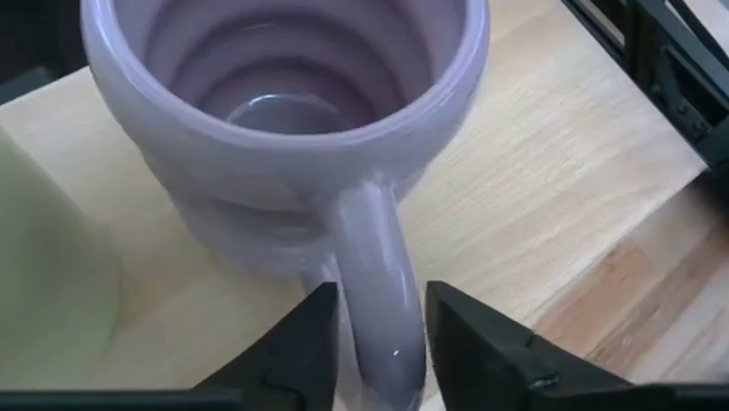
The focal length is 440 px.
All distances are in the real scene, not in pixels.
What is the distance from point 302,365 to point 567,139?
0.656 feet

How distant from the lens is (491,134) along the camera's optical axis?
0.214m

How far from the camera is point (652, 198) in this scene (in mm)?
219

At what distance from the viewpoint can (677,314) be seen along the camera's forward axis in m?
0.370

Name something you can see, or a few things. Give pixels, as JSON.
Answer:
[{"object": "lilac mug", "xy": [278, 127]}]

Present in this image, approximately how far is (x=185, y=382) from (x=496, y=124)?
0.582 ft

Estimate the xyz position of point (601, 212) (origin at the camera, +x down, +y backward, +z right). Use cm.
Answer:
(0.3, -21.1, 11.1)

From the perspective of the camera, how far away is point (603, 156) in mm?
222

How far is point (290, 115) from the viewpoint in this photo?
0.528 feet

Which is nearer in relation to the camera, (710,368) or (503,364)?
(503,364)

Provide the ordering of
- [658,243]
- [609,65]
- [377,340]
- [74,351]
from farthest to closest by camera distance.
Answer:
[658,243] → [609,65] → [74,351] → [377,340]

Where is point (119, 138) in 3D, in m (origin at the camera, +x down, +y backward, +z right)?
(-0.029, -0.179, -0.104)

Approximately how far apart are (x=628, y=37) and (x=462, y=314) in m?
0.415

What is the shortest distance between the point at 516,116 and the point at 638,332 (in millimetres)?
248

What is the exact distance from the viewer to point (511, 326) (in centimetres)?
7.9

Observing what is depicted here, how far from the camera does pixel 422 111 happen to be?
0.281 ft

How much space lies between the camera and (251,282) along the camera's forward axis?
0.559 ft

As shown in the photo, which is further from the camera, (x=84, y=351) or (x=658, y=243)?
(x=658, y=243)
